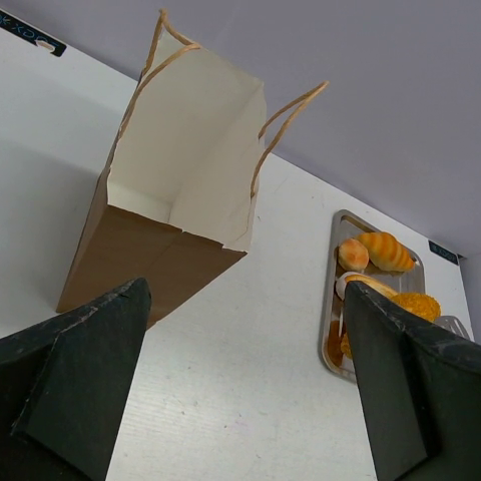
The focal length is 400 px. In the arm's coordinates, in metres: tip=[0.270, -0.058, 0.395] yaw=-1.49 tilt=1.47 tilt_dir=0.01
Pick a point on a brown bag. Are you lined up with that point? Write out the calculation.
Brown bag: at (158, 170)
Spot straight below the gripper: (64, 417)
Error right in the picture: about 0.032 m
Error up in the picture: about 0.305 m
Picture right, in the arm's axes = (cos(yaw), sin(yaw)) = (cos(-1.49), sin(-1.49)) = (0.081, -0.997)
Picture up, in the arm's axes = (-sin(yaw), cos(yaw)) = (0.997, 0.081)
Move = error right * picture right + error up * picture up = 0.032 * (0.081, -0.997) + 0.305 * (0.997, 0.081) = (0.307, -0.007) m
New position = tip + move = (0.270, -0.058) + (0.307, -0.007) = (0.577, -0.065) m
Length of the move = sqrt(0.307^2 + (-0.007)^2) = 0.307 m
Lined up (within 0.02 m)? 0.307 >= 0.02, so no
